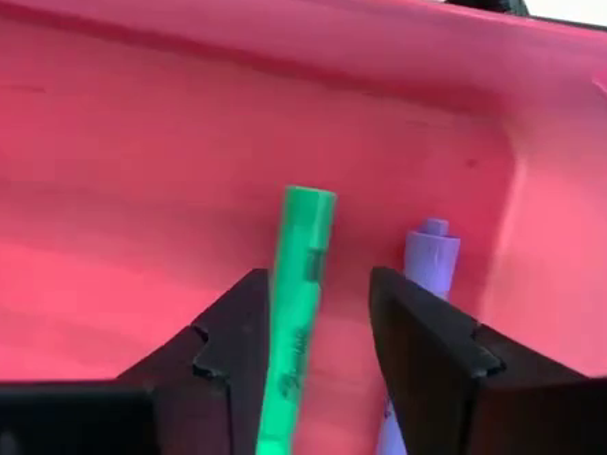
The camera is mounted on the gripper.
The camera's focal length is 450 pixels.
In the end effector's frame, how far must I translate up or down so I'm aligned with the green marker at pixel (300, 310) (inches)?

The up/down offset of the green marker at pixel (300, 310) from the tool axis, in gripper coordinates, is 1.2 inches down.

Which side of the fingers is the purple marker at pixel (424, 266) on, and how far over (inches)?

1.5 inches to the right to line up with the purple marker at pixel (424, 266).

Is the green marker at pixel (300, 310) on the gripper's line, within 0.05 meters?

Yes.

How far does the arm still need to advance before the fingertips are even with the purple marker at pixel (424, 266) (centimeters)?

That'd be 3.8 centimeters.

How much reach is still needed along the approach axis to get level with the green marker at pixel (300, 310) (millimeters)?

About 37 millimeters, forward only.

